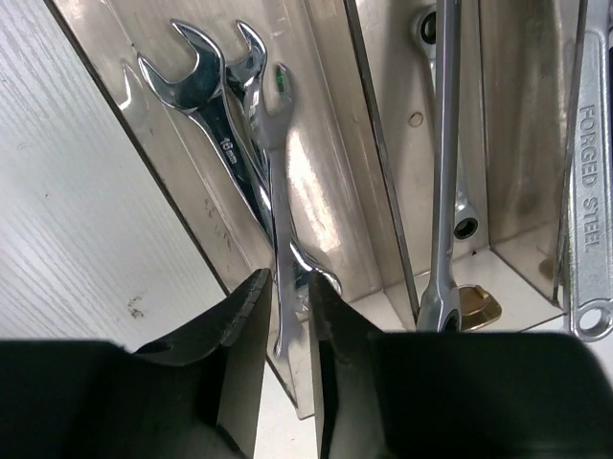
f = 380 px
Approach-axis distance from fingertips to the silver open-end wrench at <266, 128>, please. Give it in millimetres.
72 millimetres
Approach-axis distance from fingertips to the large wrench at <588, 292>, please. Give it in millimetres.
18 millimetres
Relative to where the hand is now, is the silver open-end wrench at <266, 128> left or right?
left
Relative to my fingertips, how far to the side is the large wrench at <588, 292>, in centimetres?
15.3 centimetres right
